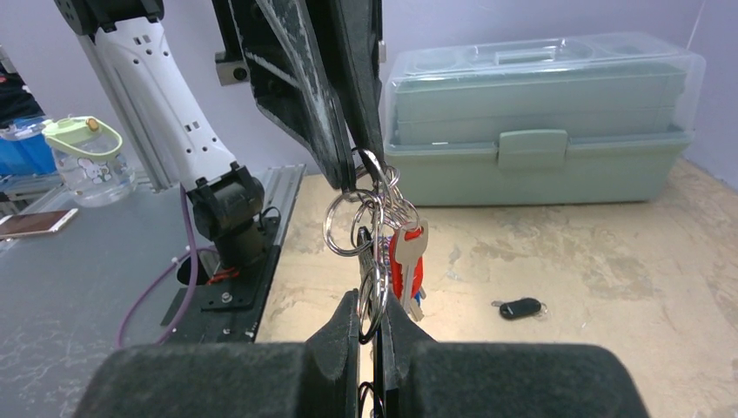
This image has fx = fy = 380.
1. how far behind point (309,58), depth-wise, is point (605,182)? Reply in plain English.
Relative to the camera, point (605,182) is deeper than point (309,58) by 438 mm.
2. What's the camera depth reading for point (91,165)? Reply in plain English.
The z-distance from the camera to point (91,165) is 722 mm.
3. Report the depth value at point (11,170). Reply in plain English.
Seen from the camera, point (11,170) lies at a depth of 1036 mm.
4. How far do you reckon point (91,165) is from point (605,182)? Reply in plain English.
The segment joining point (91,165) and point (605,182) has a length of 905 mm.
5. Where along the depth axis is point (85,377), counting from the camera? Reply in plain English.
The image puts point (85,377) at a depth of 427 mm.
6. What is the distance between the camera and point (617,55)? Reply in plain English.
The z-distance from the camera to point (617,55) is 496 mm.
